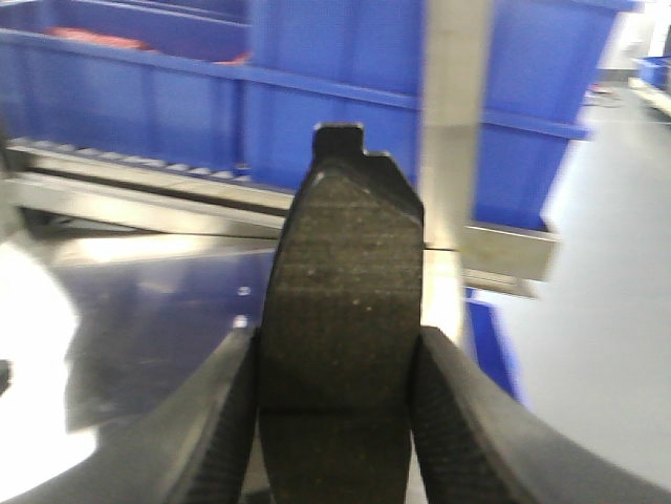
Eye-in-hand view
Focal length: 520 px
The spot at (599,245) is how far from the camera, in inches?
90.5

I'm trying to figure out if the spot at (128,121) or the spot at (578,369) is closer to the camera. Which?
spot at (128,121)

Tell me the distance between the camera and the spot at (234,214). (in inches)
28.3

